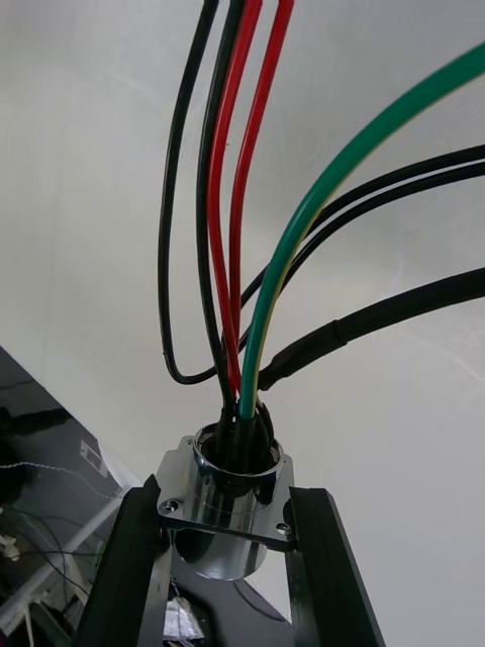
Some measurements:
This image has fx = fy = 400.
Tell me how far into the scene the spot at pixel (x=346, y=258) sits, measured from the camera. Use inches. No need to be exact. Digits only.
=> 7
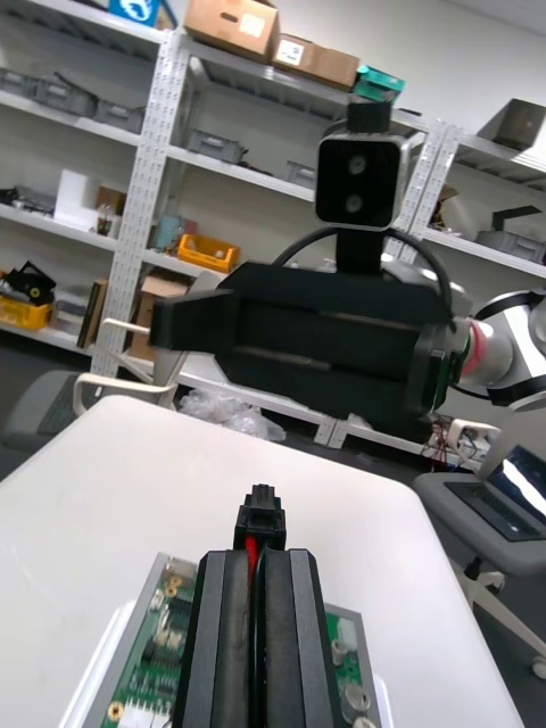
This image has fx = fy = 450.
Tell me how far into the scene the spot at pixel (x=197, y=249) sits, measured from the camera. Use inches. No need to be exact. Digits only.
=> 106
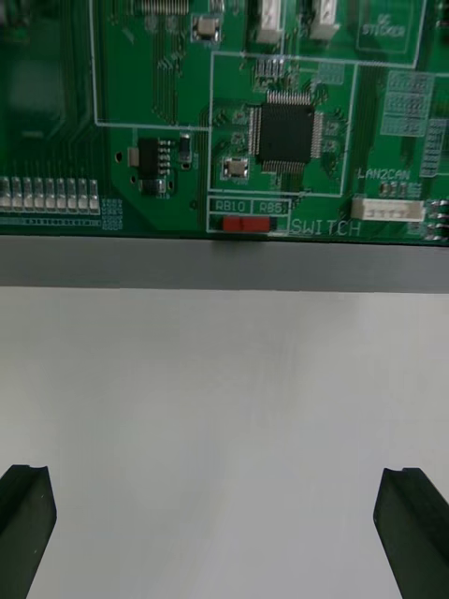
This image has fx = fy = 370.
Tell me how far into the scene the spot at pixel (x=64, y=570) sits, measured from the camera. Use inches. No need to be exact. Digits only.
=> 11
